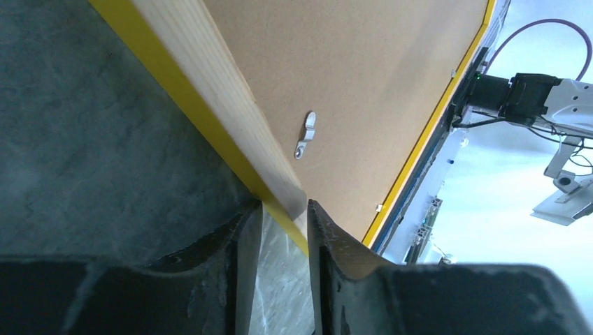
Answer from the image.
Query: Can you tell how far pixel (536, 75) is from the camera?
Result: Its depth is about 50.9 cm.
Query: Estimate how far pixel (433, 252) lies from pixel (536, 75) in the physical scene.
Result: That's roughly 80.6 cm.
Query: So how far away from us is pixel (270, 36) in this picture?
Result: Maybe 11.6 cm.
Query: Estimate how far from the lens pixel (345, 136) is.
Result: It's about 20.0 cm away.
Query: Can you measure pixel (150, 179) to pixel (270, 36)?
Result: Roughly 6.8 cm.
Query: So how far away from us is pixel (247, 124) in this picture?
Result: 10.4 cm or so.
Query: What is the depth value of pixel (433, 252)?
Result: Somewhere near 114.6 cm.
Query: is the camera less than 3 cm away from pixel (87, 30)
(Y/N)
Result: N.
